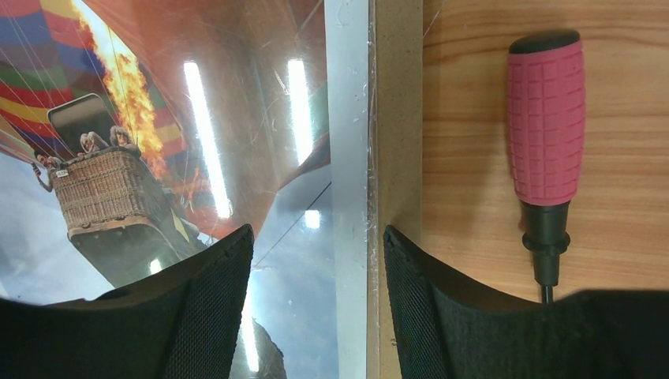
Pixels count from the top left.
How big is the sideways gap from the hand to the pink handle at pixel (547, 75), and which way?
Options: right: 6.6 centimetres | left: 6.6 centimetres
right: 6.6 centimetres
